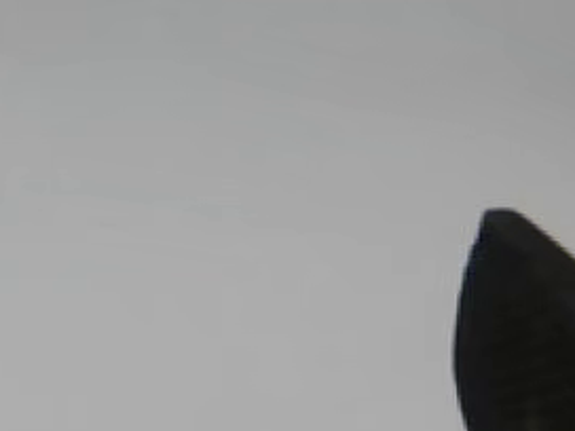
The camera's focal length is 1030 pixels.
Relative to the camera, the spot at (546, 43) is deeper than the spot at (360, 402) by 8.6cm.
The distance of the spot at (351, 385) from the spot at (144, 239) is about 8.2cm.
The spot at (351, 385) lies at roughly 33.5cm from the camera.
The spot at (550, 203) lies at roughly 38.0cm from the camera.
